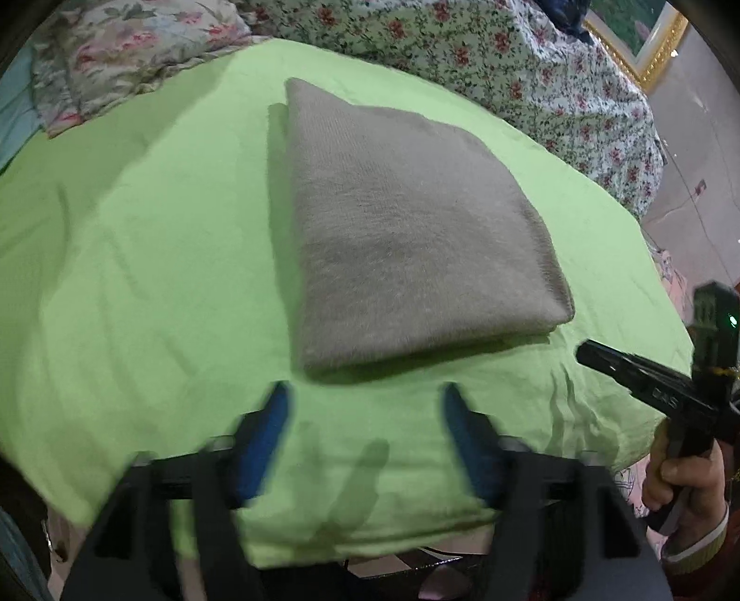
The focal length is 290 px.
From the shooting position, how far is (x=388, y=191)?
171 mm

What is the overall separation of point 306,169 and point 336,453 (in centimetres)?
17.5

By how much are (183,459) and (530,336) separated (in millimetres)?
260

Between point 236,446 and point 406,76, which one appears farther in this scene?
point 406,76

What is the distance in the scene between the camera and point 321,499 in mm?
122

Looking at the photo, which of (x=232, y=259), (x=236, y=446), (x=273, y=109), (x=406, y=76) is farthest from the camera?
(x=406, y=76)

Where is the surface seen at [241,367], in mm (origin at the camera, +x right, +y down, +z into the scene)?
(-68, 35, 140)

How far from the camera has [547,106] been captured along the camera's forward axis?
48.2 centimetres

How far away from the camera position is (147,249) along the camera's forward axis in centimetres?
14.8

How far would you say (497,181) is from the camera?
0.824 feet

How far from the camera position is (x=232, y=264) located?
16.9cm

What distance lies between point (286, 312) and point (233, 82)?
0.367 meters

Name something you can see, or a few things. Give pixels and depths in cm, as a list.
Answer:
- green sheet (137, 258): 14.2 cm
- folded beige knit garment (409, 249): 16.3 cm

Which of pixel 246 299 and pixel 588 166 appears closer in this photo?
pixel 246 299

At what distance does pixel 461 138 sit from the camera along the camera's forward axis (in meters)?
0.305

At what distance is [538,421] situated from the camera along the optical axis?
190 millimetres

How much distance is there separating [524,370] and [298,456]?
0.181 m

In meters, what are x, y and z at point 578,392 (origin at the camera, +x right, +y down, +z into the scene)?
(0.208, 0.090, 0.225)
